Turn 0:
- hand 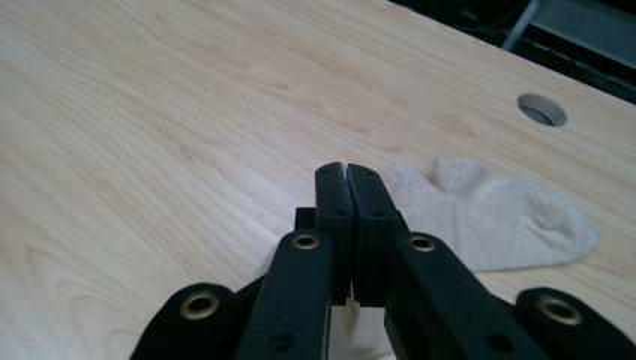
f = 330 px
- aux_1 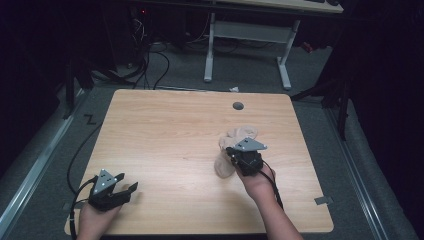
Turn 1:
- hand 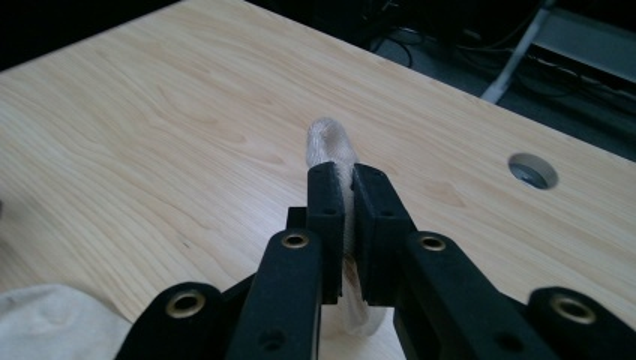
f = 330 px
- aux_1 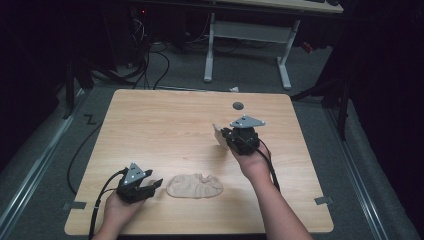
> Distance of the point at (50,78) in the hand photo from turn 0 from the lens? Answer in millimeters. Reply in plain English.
The point at (50,78) in the hand photo from turn 0 sits about 281 millimetres away.
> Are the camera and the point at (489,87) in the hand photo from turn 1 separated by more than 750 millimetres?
yes
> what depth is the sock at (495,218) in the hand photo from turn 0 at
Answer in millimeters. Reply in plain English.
The depth is 242 millimetres.
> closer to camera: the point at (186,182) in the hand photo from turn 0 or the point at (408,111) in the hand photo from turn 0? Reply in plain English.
That would be the point at (186,182) in the hand photo from turn 0.
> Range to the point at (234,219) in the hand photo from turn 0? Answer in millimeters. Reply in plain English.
The point at (234,219) in the hand photo from turn 0 sits about 218 millimetres away.
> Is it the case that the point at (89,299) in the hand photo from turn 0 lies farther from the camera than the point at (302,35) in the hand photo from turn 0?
no
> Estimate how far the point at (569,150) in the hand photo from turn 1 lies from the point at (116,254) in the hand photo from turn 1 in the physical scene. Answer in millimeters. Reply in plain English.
approx 458 millimetres
